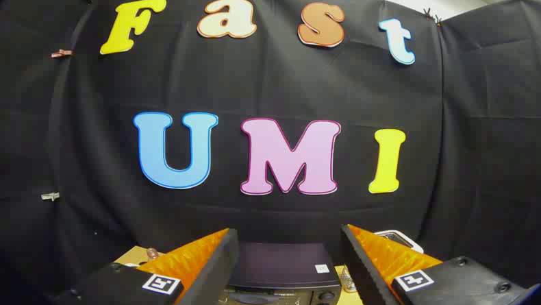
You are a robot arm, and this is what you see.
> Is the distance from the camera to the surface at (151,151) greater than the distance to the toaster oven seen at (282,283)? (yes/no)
yes
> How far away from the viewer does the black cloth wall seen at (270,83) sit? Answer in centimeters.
Depth: 76.3 cm.
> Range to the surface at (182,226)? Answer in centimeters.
79.8 cm.
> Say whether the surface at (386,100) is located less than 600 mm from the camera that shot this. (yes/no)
no
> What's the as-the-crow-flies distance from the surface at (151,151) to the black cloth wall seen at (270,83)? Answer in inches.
21.2 in or so.
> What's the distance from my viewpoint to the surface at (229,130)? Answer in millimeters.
I'd estimate 770 mm.
